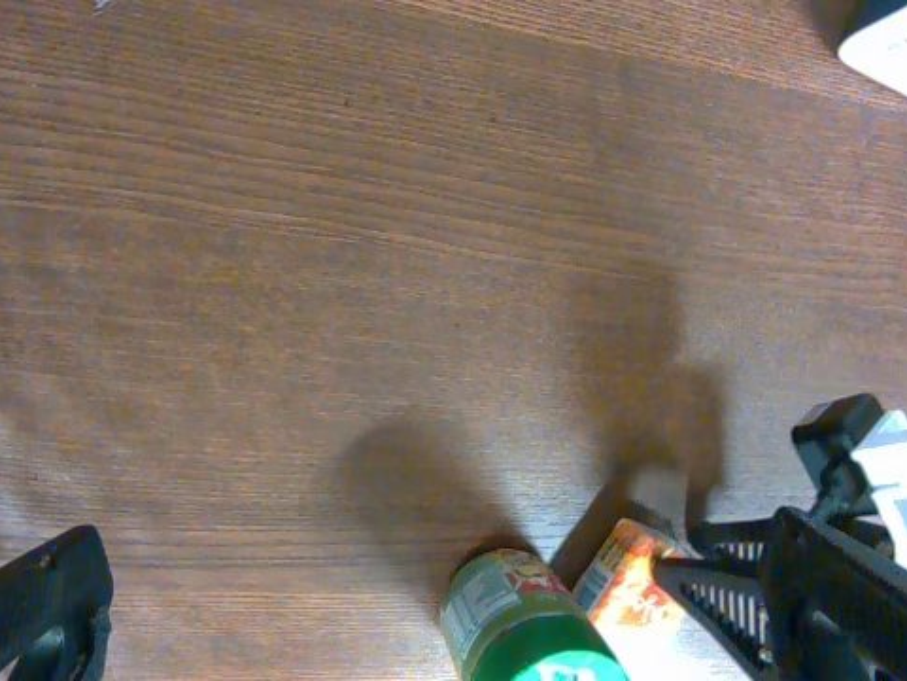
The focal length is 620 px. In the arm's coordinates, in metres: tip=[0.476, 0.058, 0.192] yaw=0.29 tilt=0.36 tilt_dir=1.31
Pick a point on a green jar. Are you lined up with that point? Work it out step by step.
Green jar: pixel (522, 636)
Going straight down, the gripper lands at: (336, 349)
Gap right in the image ≈ 0.073 m
Gap up in the image ≈ -0.113 m
Image right, in the arm's axes = (cos(yaw), sin(yaw)) = (cos(0.29), sin(0.29)) = (0.958, 0.286)
Image up, in the arm's axes = (-sin(yaw), cos(yaw)) = (-0.286, 0.958)
Move = gap right × image right + gap up × image up = 0.073 × (0.958, 0.286) + (-0.113) × (-0.286, 0.958) = (0.102, -0.087) m
Target = tip + move = (0.476, 0.058) + (0.102, -0.087) = (0.578, -0.029) m
Distance to move = √(0.102² + (-0.087)²) = 0.134 m
Lined up (within 0.02 m)? 0.134 ≥ 0.02, so no
